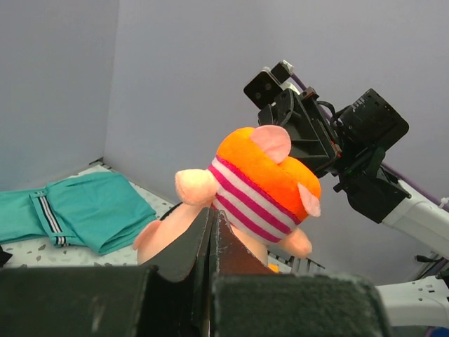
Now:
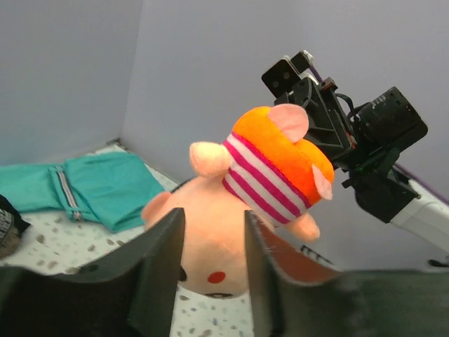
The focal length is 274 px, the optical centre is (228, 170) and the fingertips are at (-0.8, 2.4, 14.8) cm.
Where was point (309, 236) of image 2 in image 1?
[301, 251]
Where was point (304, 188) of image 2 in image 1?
[291, 207]
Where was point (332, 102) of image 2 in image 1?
[314, 110]
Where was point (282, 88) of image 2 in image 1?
[264, 99]
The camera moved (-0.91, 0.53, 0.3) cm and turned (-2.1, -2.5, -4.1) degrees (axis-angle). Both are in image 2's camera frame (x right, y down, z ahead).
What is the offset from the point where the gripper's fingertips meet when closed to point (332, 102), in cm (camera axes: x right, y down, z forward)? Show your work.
Same point in image 1: (314, 110)
Lens distortion: small
Corrected for the turn = (314, 110) rotated by (2.1, 2.5, 4.1) degrees = (333, 105)
Parallax in y = 105 - 102 = 3 px, too small to triangulate
Depth by eye: about 31.0 cm
Right of the camera = (x - centre x) * depth / focal length = (332 - 228) * 31.0 / 274 = 11.8 cm
Down from the camera = (y - centre y) * depth / focal length = (102 - 170) * 31.0 / 274 = -7.7 cm
From the fingertips = (right, down, depth) - fingertips = (11.8, -7.7, 31.0) - (-0.8, 2.4, 14.8) = (12.6, -10.1, 16.2) cm
Between the fingers? no
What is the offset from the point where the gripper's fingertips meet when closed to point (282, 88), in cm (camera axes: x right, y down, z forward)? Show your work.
Same point in image 1: (264, 99)
Lens distortion: small
Corrected for the turn = (264, 99) rotated by (2.1, 2.5, 4.1) degrees = (282, 91)
Parallax in y = 91 - 88 = 3 px, too small to triangulate
Depth by eye: about 35.9 cm
Right of the camera: about 7.0 cm
Down from the camera: about -10.9 cm
From the fingertips = (right, down, depth) - fingertips = (7.0, -10.9, 35.9) - (-0.8, 2.4, 14.8) = (7.8, -13.3, 21.1) cm
Between the fingers? no
